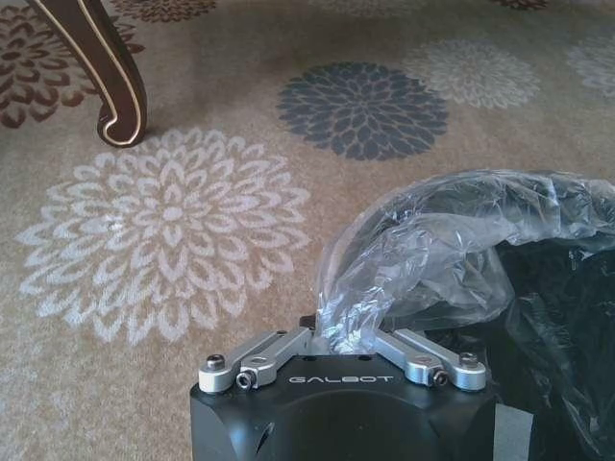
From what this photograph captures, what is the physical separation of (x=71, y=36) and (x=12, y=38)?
1.916 ft

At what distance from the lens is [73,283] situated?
53.6 cm

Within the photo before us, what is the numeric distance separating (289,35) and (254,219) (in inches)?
26.15

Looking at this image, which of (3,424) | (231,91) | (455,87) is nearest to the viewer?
(3,424)

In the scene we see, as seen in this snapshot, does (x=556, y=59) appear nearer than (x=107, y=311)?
No

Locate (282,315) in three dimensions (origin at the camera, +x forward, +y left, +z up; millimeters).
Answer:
(523, 38, -111)

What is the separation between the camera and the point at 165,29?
1018 mm

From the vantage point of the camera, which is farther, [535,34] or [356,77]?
[535,34]

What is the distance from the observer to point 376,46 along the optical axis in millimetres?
1017

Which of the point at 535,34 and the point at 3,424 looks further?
the point at 535,34

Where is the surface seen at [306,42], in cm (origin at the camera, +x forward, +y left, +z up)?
(100.9, 1.1, 51.7)

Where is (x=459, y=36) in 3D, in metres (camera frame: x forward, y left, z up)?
(1.081, -0.430, 0.575)

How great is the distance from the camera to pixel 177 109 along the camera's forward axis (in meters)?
0.797

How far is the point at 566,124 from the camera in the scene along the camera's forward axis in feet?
2.736

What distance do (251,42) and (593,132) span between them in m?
0.843

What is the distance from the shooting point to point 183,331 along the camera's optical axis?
0.499 m

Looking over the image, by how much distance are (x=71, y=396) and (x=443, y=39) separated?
1.167 meters

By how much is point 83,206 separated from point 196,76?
0.430 metres

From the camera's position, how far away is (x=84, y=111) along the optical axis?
2.557ft

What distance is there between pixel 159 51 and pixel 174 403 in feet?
2.820

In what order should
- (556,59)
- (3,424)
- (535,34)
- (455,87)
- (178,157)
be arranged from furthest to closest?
(535,34) → (556,59) → (455,87) → (178,157) → (3,424)

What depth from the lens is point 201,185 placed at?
665 millimetres

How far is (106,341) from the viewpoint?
48.6 cm
